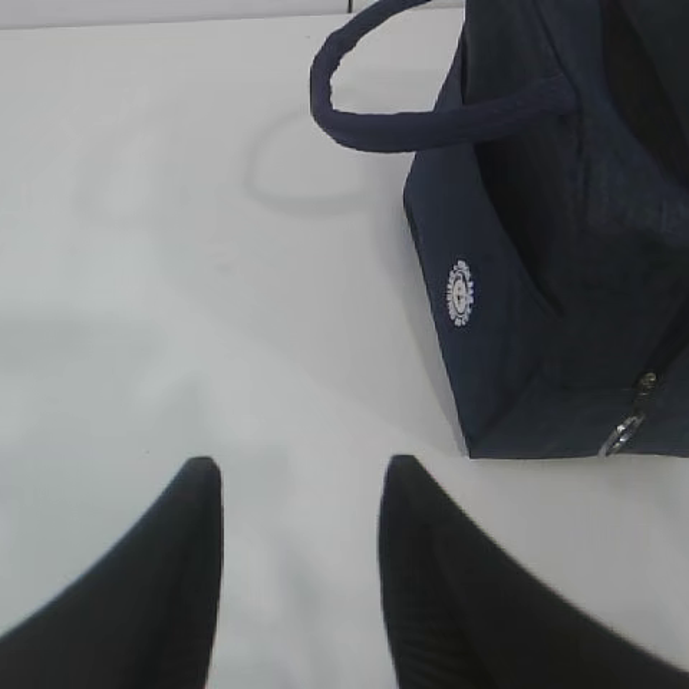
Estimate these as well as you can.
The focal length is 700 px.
Still short of the bag near (574, 287) after the jaws advance 100 mm straight ahead? Reply YES or NO. Answer: YES
what sideways move puts the gripper in line with the bag near (574, 287)? Measure in millimeters. Answer: right 108 mm
